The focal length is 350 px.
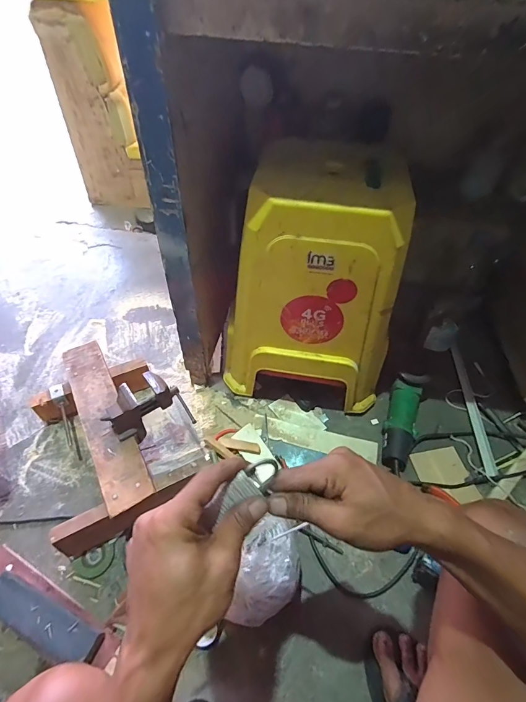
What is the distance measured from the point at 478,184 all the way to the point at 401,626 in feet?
2.876

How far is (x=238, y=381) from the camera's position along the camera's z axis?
0.863 meters

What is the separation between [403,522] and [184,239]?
1.656 feet

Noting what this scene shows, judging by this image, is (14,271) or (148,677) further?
(14,271)

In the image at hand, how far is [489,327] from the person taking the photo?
933 mm

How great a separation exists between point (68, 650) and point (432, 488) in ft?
2.257

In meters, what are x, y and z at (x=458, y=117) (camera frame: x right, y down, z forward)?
(0.387, -0.460, 0.702)

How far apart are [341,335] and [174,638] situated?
1.832 ft

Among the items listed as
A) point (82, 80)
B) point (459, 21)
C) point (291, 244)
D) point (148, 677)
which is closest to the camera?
point (148, 677)

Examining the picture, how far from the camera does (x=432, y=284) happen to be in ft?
3.440

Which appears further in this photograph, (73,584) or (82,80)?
(82,80)

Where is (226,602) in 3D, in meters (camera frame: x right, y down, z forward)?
(-0.025, 0.176, 0.249)

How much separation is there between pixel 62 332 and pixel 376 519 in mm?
963

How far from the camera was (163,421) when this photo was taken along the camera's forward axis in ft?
2.696

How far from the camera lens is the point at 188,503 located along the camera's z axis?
260 millimetres

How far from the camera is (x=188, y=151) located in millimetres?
539

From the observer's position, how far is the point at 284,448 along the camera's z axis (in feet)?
2.560

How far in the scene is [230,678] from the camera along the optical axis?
0.553m

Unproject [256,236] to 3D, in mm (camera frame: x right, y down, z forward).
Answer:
(-11, -187, 577)

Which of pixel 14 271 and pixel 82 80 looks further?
pixel 82 80

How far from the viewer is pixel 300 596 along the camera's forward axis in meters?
0.625

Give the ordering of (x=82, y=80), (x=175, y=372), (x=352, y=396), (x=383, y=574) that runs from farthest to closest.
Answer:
1. (x=82, y=80)
2. (x=175, y=372)
3. (x=352, y=396)
4. (x=383, y=574)

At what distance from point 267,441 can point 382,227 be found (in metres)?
0.492
